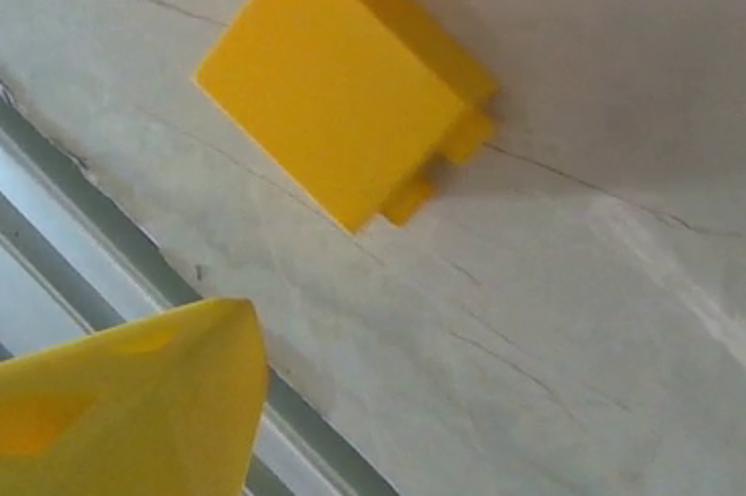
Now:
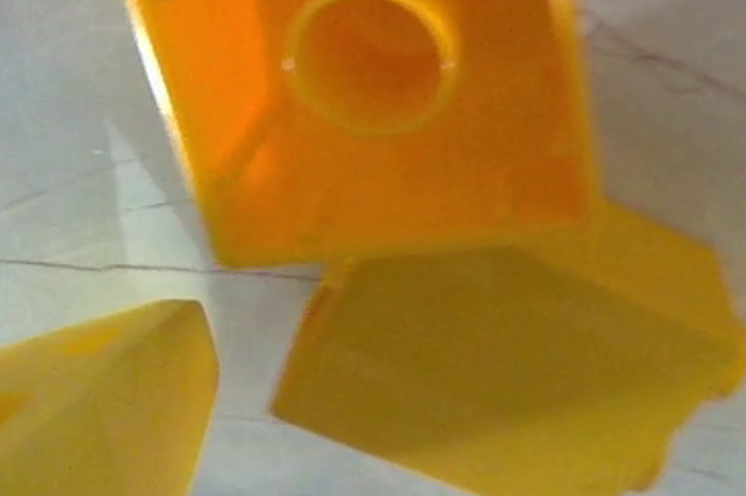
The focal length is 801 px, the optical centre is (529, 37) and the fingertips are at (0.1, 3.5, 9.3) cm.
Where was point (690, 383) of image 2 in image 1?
[427, 123]
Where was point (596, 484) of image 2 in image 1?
[364, 193]
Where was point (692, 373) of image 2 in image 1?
[430, 115]
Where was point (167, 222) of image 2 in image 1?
out of view
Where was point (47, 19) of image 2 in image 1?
out of view
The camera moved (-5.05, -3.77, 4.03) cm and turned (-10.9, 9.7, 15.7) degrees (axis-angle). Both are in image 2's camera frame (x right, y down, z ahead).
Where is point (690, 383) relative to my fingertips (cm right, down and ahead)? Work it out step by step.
Same point in image 1: (427, 123)
Lens distortion: small
With the camera's turn undone = (427, 123) rotated by (10.9, -9.7, -15.7) degrees = (294, 16)
Disparity in x = 294 - 690 = -396 px
Pixels from centre = 294 - 529 = -235 px
Depth = (focal length · move right - pixels from centre · move ahead) / disparity = (801 · (-5.05) - (-235) · 4.03) / (-396) = (-4045.05 - (-947.05)) / (-396) = -3098 / (-396) = 7.8 cm
Right of the camera = (x - centre x) · depth / focal length = (690 - 529) · 7.8 / 801 = 1.6 cm
Down from the camera = (y - centre y) · depth / focal length = (383 - 37) · 7.8 / 801 = 3.4 cm
Offset = (right, down, depth) - fingertips = (1.6, 3.4, 7.8) - (0.1, 3.5, 9.3) = (1.5, -0.1, -1.5) cm
If I closed now, would that point be between the fingertips? yes
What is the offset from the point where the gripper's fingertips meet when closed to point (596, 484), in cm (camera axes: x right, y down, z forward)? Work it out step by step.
Same point in image 1: (364, 193)
Lens distortion: small
With the camera's turn undone = (364, 193) rotated by (10.9, -9.7, -15.7) degrees = (253, 102)
Disparity in y = 102 - 484 = -382 px
Pixels from centre = 102 - 37 = 65 px
Depth = (focal length · move down - pixels from centre · move ahead) / disparity = (801 · (-3.77) - 65 · 4.03) / (-382) = (-3019.77 - 261.95) / (-382) = -3281.72 / (-382) = 8.6 cm
Right of the camera = (x - centre x) · depth / focal length = (596 - 529) · 8.6 / 801 = 0.7 cm
Down from the camera = (y - centre y) · depth / focal length = (484 - 37) · 8.6 / 801 = 4.8 cm
Offset = (right, down, depth) - fingertips = (0.7, 4.8, 8.6) - (0.1, 3.5, 9.3) = (0.6, 1.3, -0.7) cm
If I closed now, would that point be between the fingertips? yes
